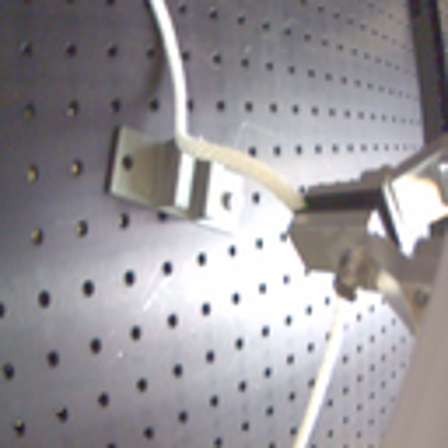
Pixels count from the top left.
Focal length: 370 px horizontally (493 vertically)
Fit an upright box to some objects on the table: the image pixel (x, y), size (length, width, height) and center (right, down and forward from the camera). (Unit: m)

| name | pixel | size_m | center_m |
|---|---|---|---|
| silver metal bracket | [159, 176] | [0.087, 0.031, 0.029] | [-0.019, -0.017, 0.209] |

